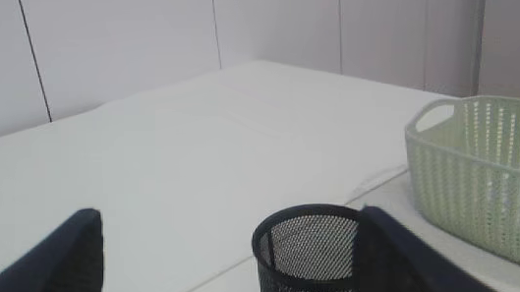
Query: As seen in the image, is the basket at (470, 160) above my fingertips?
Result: yes
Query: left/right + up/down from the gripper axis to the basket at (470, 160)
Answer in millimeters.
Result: right by 199 mm; down by 103 mm
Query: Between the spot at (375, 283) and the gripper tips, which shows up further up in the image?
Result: the gripper tips
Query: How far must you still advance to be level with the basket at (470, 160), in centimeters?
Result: 25 cm
